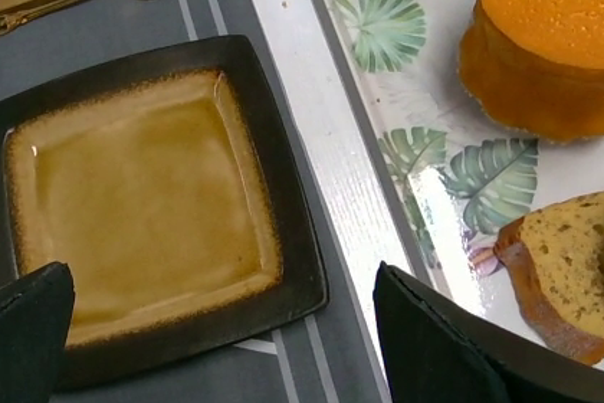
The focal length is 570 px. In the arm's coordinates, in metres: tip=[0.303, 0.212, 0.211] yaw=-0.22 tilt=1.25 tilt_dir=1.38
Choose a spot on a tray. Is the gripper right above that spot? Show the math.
Tray: pixel (199, 318)
Going straight down, the gripper lands at: (266, 358)
Gap right in the image ≈ -0.037 m
Gap up in the image ≈ 0.020 m
Image right, in the arm's axes = (cos(yaw), sin(yaw)) = (cos(-0.22), sin(-0.22)) = (0.976, -0.218)
Image up, in the arm's axes = (-sin(yaw), cos(yaw)) = (0.218, 0.976)
Move = gap right × image right + gap up × image up = -0.037 × (0.976, -0.218) + 0.020 × (0.218, 0.976) = (-0.032, 0.028) m
Goal = tip + move = (0.303, 0.212) + (-0.032, 0.028) = (0.271, 0.240) m
Distance to move = √((-0.032)² + 0.028²) = 0.043 m
Lined up (within 0.02 m)? 0.043 ≥ 0.02, so no
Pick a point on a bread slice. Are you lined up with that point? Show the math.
Bread slice: pixel (557, 251)
Going straight down, the gripper lands at: (266, 358)
Gap right in the image ≈ 0.159 m
Gap up in the image ≈ 0.052 m
Image right, in the arm's axes = (cos(yaw), sin(yaw)) = (cos(-0.22), sin(-0.22)) = (0.976, -0.218)
Image up, in the arm's axes = (-sin(yaw), cos(yaw)) = (0.218, 0.976)
Move = gap right × image right + gap up × image up = 0.159 × (0.976, -0.218) + 0.052 × (0.218, 0.976) = (0.167, 0.016) m
Goal = tip + move = (0.303, 0.212) + (0.167, 0.016) = (0.470, 0.228) m
Distance to move = √(0.167² + 0.016²) = 0.168 m
Lined up (within 0.02 m)? 0.168 ≥ 0.02, so no
